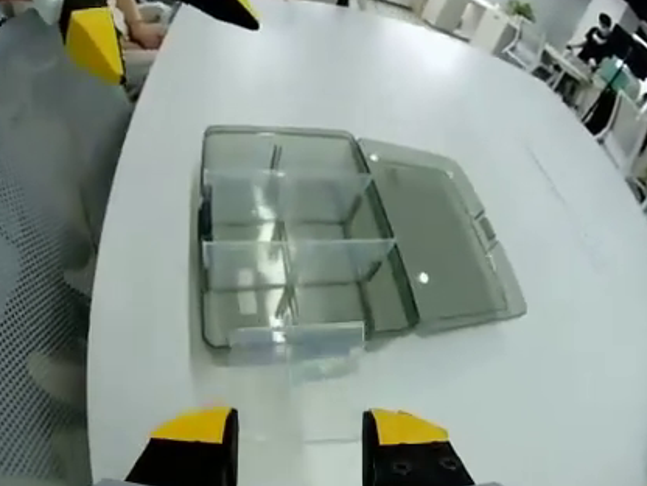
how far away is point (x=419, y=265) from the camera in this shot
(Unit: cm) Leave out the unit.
21.9
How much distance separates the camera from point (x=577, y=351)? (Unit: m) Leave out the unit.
0.254
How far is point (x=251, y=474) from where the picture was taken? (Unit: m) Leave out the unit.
0.145
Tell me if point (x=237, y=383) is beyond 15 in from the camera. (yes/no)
No
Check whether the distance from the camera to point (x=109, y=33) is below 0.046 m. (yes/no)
No
